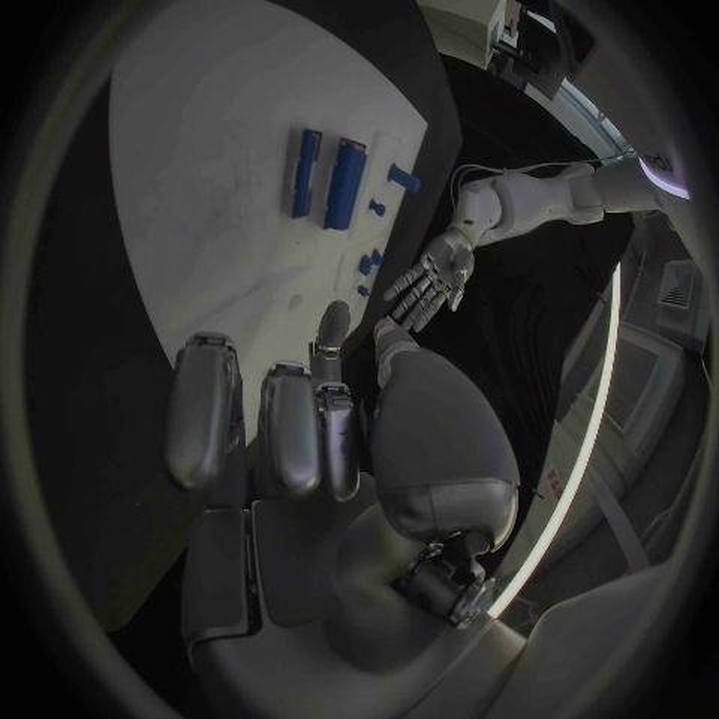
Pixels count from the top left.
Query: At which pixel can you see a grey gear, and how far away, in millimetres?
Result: This photo doesn't show any grey gear.
Query: For my depth test, please say which of the spot at pixel [445, 261] and the spot at pixel [292, 324] is the farther object.
Result: the spot at pixel [445, 261]
Query: Depth reading at the spot at pixel [298, 292]?
Result: 222 mm
Query: Locate any block with one point.
Result: [346, 181]
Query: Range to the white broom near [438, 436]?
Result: The camera can't see the white broom from here.
